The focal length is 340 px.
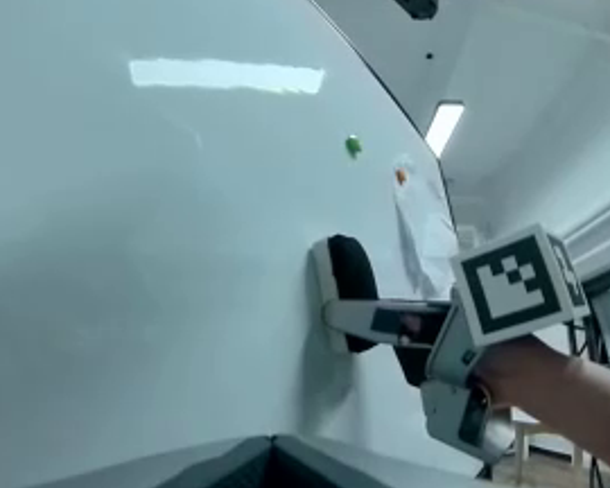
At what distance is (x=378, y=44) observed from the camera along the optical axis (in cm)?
277.3

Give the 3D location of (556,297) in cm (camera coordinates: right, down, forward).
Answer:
(16.5, 3.2, 19.8)

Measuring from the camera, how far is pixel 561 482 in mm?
1855

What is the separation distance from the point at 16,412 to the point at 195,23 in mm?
365

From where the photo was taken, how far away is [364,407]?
1.117 feet

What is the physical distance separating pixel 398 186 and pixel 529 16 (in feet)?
9.393

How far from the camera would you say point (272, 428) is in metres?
0.236

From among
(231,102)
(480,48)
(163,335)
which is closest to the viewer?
(163,335)

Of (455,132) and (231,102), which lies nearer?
(231,102)

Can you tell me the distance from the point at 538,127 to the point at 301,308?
4085mm

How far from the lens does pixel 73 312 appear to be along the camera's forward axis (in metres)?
0.155

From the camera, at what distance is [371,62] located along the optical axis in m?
2.939

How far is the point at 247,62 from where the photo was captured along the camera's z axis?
1.193 ft

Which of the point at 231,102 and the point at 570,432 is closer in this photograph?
the point at 570,432

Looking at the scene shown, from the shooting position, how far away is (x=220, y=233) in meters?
0.257

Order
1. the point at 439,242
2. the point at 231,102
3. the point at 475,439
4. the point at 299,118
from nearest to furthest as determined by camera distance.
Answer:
the point at 475,439 < the point at 231,102 < the point at 299,118 < the point at 439,242

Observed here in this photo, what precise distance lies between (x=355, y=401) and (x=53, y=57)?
0.395 meters

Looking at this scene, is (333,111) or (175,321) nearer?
(175,321)

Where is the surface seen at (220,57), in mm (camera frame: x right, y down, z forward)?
(-84, -195, 327)

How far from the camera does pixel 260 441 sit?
0.311 ft

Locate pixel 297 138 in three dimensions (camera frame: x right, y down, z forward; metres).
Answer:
(-0.008, -0.123, 0.394)

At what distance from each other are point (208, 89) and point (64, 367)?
262mm

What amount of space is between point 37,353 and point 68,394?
0.087 feet
